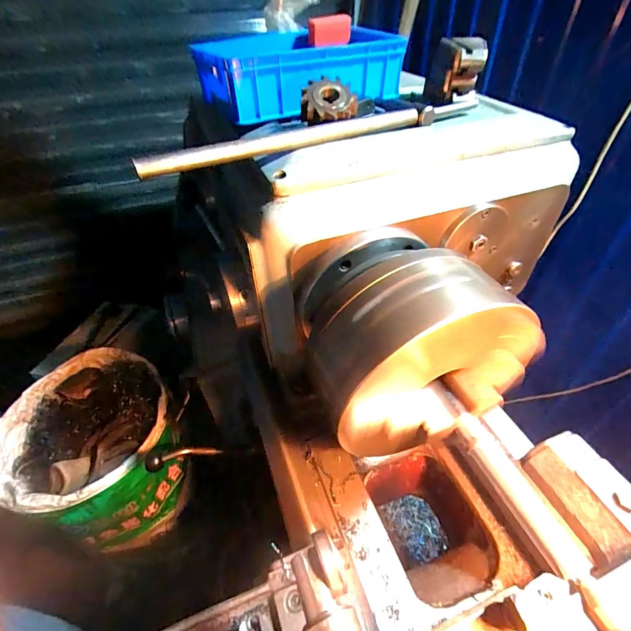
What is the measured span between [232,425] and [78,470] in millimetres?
359

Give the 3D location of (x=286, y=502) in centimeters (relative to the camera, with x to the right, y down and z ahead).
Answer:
(-4.1, 26.5, 49.2)

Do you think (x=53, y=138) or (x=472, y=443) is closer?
(x=472, y=443)

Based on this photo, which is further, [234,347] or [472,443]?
[234,347]

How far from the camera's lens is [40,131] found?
4.682 ft

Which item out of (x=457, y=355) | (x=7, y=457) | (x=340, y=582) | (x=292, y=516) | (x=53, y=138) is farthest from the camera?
(x=53, y=138)

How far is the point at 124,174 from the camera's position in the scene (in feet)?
4.955

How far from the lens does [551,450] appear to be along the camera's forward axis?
1.590 ft

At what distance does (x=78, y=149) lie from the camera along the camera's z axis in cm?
147.6

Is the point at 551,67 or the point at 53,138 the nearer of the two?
the point at 551,67

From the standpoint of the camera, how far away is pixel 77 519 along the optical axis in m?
0.772

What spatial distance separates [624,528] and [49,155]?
2.052 metres

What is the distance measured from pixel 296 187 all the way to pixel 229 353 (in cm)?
41.1

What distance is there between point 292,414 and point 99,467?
1.599 feet

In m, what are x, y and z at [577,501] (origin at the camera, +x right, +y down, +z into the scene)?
(0.339, 0.240, 0.450)

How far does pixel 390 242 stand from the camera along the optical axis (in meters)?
0.425

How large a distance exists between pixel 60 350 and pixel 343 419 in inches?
50.48

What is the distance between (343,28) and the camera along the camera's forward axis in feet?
2.011

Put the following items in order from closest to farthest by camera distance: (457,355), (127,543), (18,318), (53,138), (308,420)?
(457,355)
(308,420)
(127,543)
(53,138)
(18,318)

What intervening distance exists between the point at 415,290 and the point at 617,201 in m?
0.811

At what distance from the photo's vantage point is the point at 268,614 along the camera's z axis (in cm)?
37.3

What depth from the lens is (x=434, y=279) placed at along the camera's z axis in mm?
327

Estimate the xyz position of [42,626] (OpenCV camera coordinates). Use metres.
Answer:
(-0.464, 0.529, 0.590)
